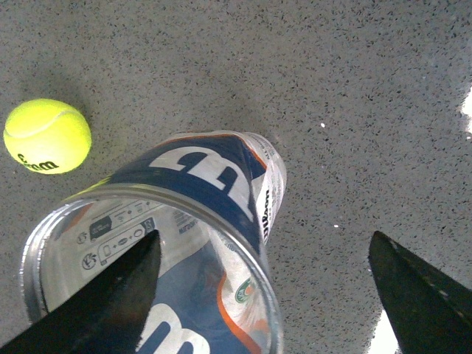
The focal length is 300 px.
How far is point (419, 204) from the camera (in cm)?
24.8
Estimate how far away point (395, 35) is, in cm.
22.8
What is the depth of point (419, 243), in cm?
25.4
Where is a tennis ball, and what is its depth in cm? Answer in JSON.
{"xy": [46, 133], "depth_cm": 24.2}
